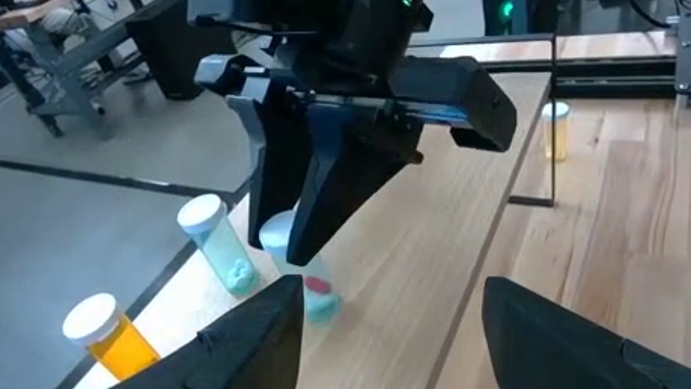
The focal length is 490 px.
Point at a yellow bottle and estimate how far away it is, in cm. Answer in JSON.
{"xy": [100, 329], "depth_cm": 22.6}
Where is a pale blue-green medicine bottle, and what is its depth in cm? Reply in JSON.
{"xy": [202, 216], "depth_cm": 27.4}
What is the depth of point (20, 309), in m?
1.958
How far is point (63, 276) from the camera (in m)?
2.047
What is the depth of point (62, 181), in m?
2.753
